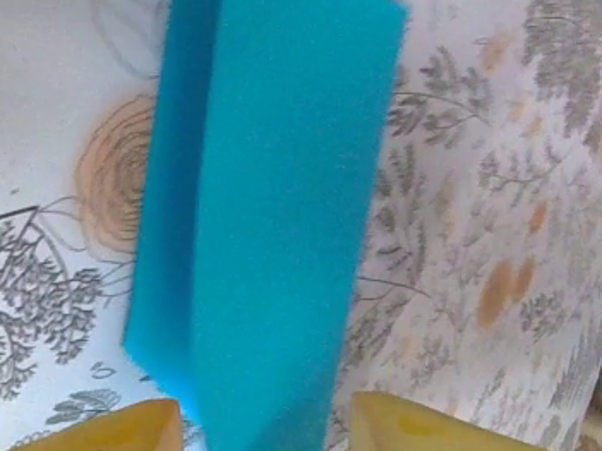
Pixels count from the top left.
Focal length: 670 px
Depth to the point at x=297, y=282, please. Tell me briefly.
Looks like 200 mm.
what is distance between the point at x=172, y=62 and the point at x=96, y=36
Tell me briefly.
They're about 21 mm apart.
what depth is the point at x=494, y=448 at
Tell me briefly.
Maybe 76 mm.
Tell me the distance from the viewpoint to the point at x=407, y=318. Tell me briefly.
It's 293 mm away.
Guess how far the point at x=96, y=36 is from the lens. Tell me briefly.
Maybe 134 mm.
In this picture, how far from the camera is the point at x=172, y=62? Tell me briefly.
Approximately 150 mm.
Work out how far the point at x=494, y=448 is from the point at x=381, y=312. Tell me briefly.
Around 197 mm, point to point.
How far does the point at x=415, y=259 lie from the point of view of this shot? Tell me briefly.
I'd say 282 mm.
